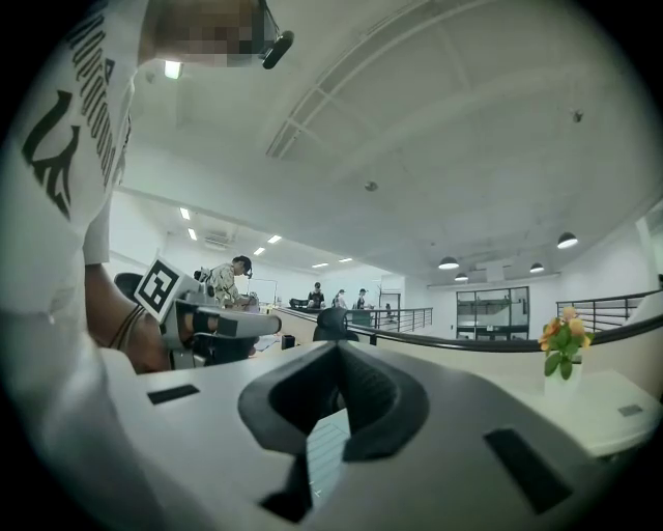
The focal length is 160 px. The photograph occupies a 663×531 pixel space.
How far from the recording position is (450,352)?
0.58 meters

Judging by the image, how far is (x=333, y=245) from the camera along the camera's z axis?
3.08m

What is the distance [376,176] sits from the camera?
8.938ft

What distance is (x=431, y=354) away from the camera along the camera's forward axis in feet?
2.11

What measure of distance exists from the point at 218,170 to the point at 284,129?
44.31 inches

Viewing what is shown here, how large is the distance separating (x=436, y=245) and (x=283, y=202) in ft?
15.22

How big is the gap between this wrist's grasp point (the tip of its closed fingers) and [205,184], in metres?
2.66

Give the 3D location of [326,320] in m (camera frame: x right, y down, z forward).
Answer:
(-0.075, 0.405, 1.072)

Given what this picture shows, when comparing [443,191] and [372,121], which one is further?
[443,191]

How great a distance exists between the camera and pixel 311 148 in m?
2.25

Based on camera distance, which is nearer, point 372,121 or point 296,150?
point 372,121

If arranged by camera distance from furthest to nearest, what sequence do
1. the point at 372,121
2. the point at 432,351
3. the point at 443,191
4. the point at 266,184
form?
the point at 443,191 > the point at 266,184 > the point at 372,121 > the point at 432,351

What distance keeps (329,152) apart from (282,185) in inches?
38.40

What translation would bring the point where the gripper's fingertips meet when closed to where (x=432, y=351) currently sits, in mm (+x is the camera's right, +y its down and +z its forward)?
(478, 378, 539)

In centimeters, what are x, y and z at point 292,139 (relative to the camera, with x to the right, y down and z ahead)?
(-67.0, -186.9, 192.7)

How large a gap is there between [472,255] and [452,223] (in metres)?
2.35

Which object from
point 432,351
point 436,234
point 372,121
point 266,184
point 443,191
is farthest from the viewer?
point 436,234

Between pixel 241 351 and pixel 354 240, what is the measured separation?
3314mm

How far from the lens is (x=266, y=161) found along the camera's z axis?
2.19m

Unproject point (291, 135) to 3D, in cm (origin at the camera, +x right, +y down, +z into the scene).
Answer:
(-67.5, -190.1, 186.9)

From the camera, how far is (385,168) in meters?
2.52

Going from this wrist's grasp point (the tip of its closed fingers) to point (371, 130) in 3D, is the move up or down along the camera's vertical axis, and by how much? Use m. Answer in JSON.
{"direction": "up", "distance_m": 2.049}

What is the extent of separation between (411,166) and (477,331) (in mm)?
7197

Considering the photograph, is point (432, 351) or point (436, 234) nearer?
point (432, 351)

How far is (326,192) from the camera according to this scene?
2899 mm

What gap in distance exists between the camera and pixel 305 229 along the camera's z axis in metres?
2.68

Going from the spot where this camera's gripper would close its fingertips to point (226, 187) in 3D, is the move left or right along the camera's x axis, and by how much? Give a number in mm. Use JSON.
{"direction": "left", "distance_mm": 1594}
